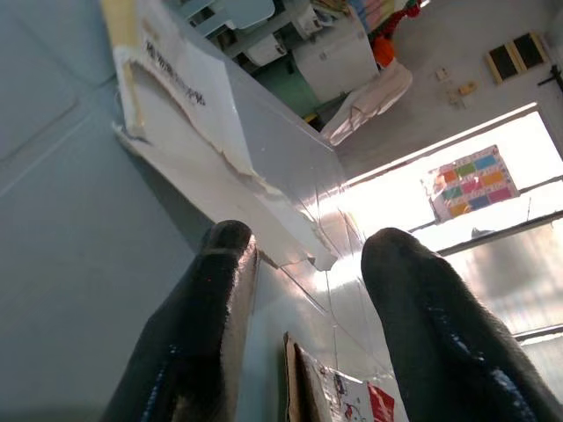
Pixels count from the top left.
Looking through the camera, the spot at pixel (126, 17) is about 16 cm away.
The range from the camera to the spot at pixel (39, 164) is 10 cm.
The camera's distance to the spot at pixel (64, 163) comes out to 11 cm.
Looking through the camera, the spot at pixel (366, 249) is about 10 cm away.
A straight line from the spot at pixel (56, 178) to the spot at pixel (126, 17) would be 10 cm long.
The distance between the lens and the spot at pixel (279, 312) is 20 cm.
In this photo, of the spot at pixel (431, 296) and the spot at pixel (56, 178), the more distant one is the spot at pixel (56, 178).
